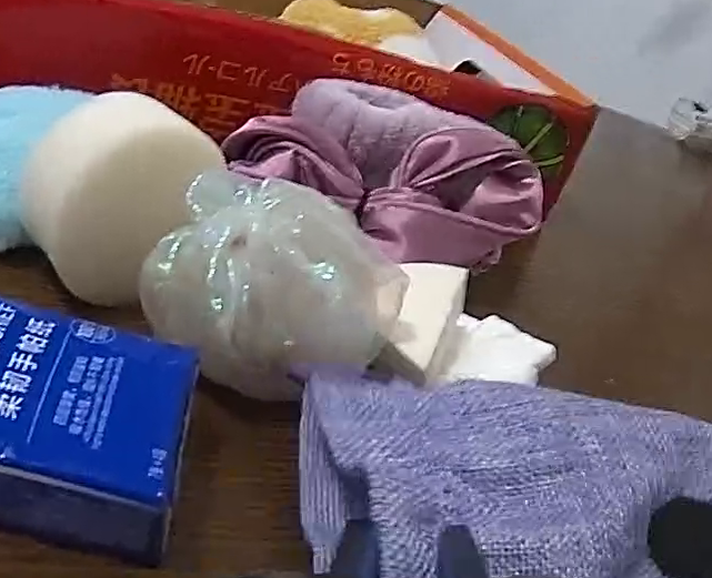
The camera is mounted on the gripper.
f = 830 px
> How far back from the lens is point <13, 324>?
Its depth is about 0.179 metres.
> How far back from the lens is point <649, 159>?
Its depth is about 0.706 metres.
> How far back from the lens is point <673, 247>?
Its depth is about 0.497 metres.
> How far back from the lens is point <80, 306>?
Its depth is about 0.241 metres.
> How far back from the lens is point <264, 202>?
Its depth is about 0.214 metres.
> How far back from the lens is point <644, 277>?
Its depth is about 0.429 metres.
